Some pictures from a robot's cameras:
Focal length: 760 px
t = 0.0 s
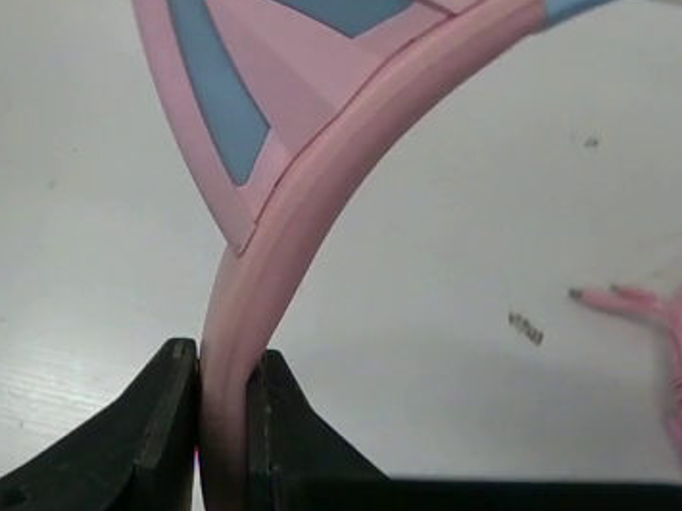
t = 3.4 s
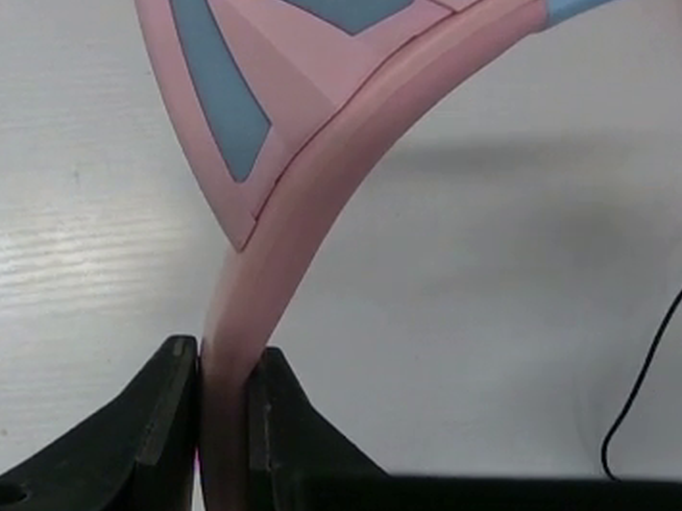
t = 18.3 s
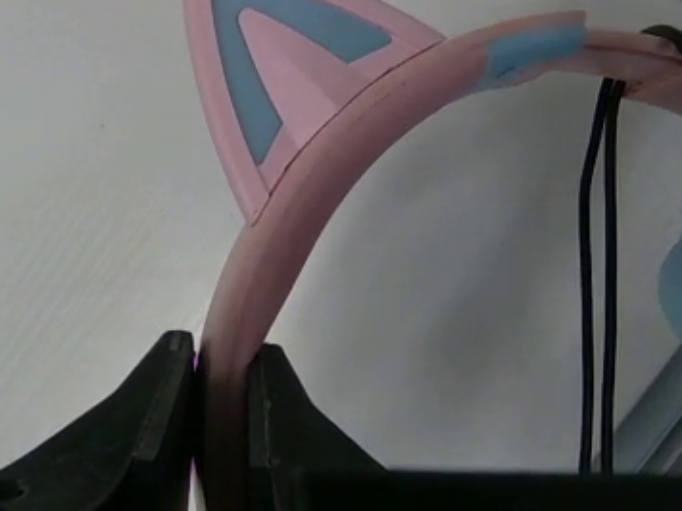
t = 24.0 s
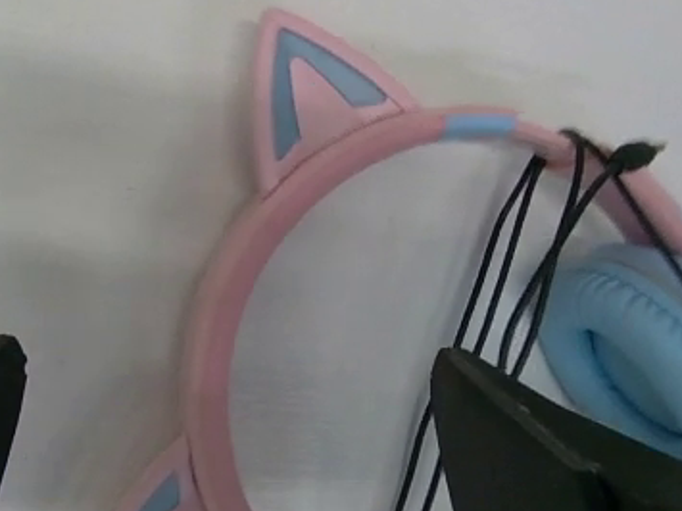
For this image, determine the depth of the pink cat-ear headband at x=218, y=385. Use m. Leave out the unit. 0.217
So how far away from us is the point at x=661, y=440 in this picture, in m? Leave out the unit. 0.254
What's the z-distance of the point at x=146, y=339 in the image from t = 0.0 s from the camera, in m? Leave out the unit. 0.562
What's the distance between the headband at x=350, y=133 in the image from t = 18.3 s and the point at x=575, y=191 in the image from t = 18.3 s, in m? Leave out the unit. 0.221
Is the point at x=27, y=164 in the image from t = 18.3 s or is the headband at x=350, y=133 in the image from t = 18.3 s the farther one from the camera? point at x=27, y=164 in the image from t = 18.3 s
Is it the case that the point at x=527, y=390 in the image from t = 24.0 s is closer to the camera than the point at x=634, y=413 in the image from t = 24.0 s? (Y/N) Y
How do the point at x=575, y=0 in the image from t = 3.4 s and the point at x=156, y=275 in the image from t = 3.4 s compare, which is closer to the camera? point at x=575, y=0 in the image from t = 3.4 s
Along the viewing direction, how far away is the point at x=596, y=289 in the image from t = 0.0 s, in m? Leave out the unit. 0.608
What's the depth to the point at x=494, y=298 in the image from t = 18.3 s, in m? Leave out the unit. 0.333
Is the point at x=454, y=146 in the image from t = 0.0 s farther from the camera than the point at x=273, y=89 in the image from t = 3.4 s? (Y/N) Y
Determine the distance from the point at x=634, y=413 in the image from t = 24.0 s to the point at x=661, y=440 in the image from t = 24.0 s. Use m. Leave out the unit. 0.012
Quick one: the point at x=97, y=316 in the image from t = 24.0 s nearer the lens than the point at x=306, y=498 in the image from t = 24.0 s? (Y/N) Y
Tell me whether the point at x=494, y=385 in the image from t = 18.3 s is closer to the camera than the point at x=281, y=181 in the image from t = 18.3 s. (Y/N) N
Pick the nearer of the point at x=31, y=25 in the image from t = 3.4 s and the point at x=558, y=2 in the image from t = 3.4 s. point at x=558, y=2 in the image from t = 3.4 s
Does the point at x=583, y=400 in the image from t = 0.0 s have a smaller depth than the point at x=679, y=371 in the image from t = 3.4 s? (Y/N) N
